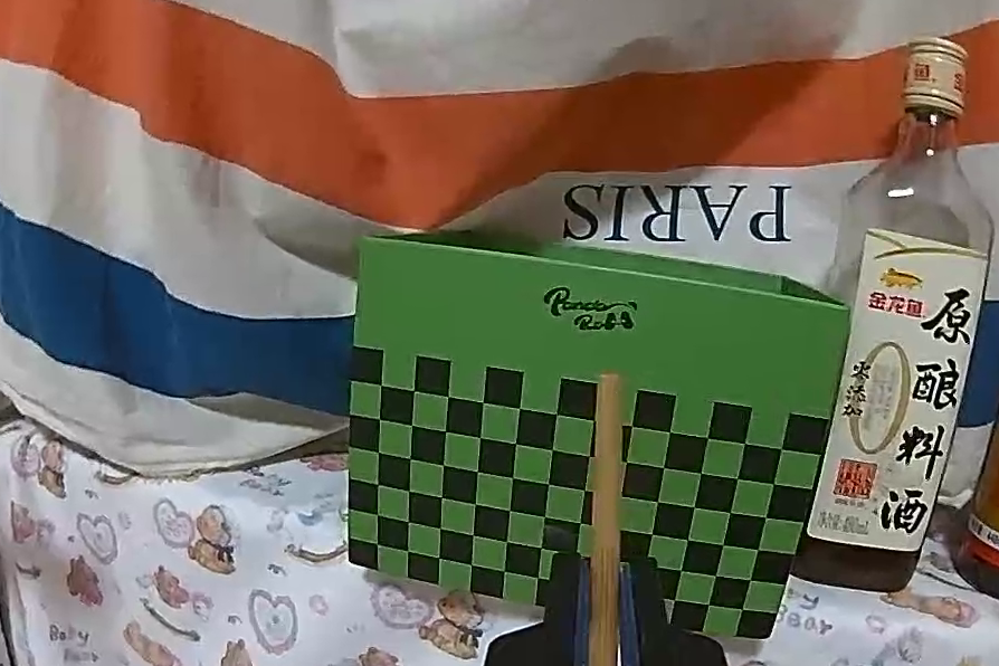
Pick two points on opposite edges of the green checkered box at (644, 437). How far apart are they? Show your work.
Actual span ≈ 17.3 cm
Opposite edges: (351, 390), (818, 466)
Apparent span = √((818 − 351)² + (466 − 390)²) = 473 px
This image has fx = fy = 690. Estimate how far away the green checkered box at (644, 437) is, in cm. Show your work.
Depth = focal length × actual span / apparent span = 690 × 17.3 / 473 = 25.2 cm
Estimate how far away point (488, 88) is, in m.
0.282
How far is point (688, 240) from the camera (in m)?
0.360
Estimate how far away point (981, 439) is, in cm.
31.3
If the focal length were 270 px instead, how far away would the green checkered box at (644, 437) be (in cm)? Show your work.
Depth = focal length × actual span / apparent span = 270 × 17.3 / 473 = 9.9 cm
